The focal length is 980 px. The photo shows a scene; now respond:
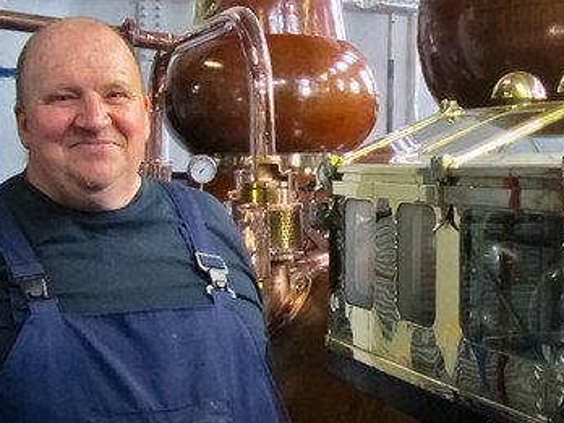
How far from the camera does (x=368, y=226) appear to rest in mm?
1923

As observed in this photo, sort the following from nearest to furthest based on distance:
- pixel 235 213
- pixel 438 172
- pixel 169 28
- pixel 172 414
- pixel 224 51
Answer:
1. pixel 172 414
2. pixel 438 172
3. pixel 235 213
4. pixel 224 51
5. pixel 169 28

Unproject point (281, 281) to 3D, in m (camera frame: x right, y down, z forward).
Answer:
(0.00, 0.21, 2.91)

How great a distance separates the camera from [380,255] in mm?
1803

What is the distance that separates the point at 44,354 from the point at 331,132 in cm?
275

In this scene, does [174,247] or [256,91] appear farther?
[256,91]

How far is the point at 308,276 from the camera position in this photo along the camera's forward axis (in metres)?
3.00

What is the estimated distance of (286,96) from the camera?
3.76 metres

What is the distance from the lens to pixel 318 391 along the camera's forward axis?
2804mm

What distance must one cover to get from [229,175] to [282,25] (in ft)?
2.14

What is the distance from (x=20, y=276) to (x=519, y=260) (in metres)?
0.74

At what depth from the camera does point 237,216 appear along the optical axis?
277 cm

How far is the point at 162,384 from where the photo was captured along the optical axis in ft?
4.14

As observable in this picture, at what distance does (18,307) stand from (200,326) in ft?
0.75

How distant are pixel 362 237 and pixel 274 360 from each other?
3.59 feet

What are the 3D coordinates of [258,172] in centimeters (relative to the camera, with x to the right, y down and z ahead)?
(-7, -11, 285)

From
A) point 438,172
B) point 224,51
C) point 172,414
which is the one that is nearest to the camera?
point 172,414

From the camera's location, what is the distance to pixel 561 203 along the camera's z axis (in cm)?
123

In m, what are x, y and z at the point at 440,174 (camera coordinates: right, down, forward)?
(0.25, -0.06, 1.51)

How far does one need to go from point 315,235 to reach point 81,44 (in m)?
2.07

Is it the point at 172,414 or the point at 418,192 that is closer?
the point at 172,414

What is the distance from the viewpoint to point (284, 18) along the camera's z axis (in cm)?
399

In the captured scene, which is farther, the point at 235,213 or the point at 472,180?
the point at 235,213
